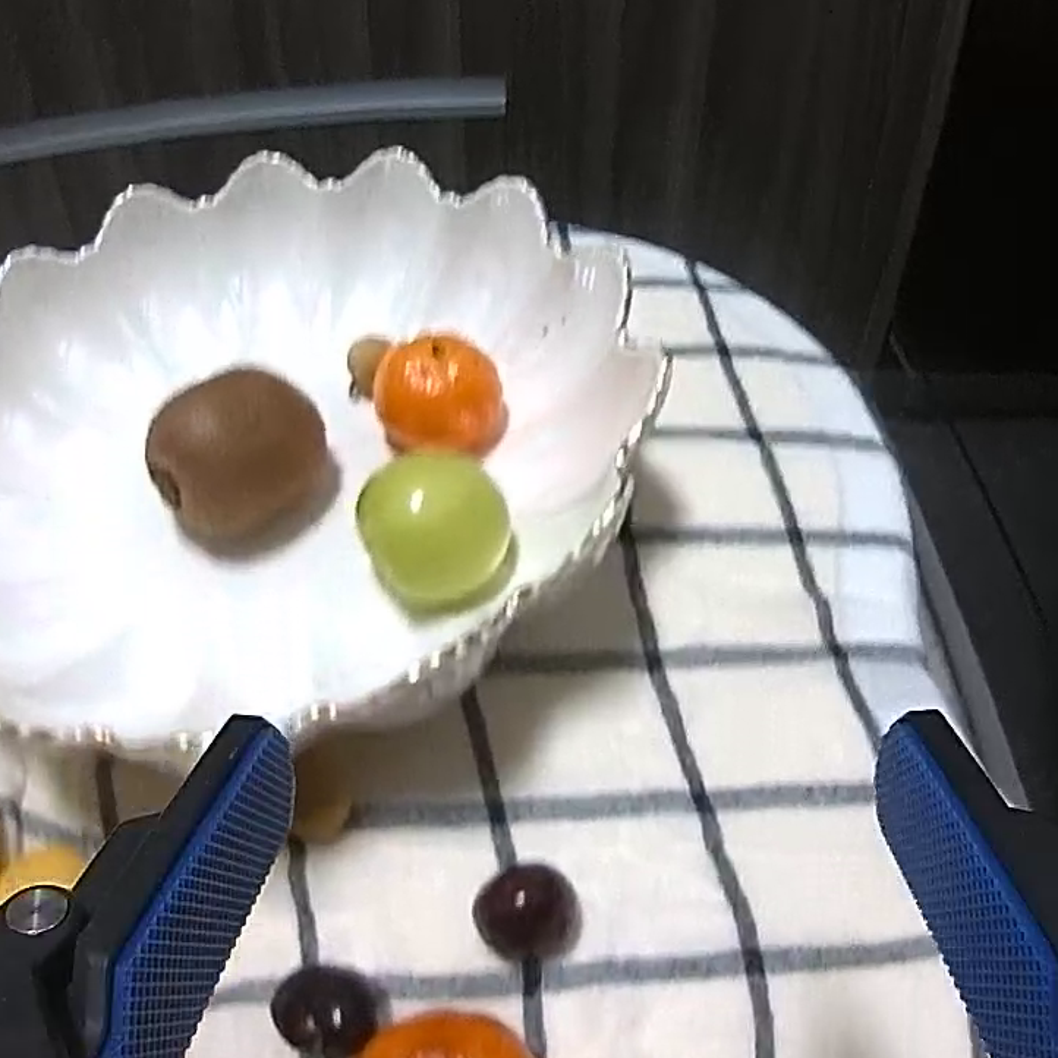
> Which way, right or left in the image, would the green fruit at x=434, y=523 be shoved if the brown kiwi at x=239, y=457 were pushed straight into it?
right
> Shifting the green fruit at x=434, y=523 which way, right or left in the camera view, would widen the horizontal gap between it and the brown kiwi?
right
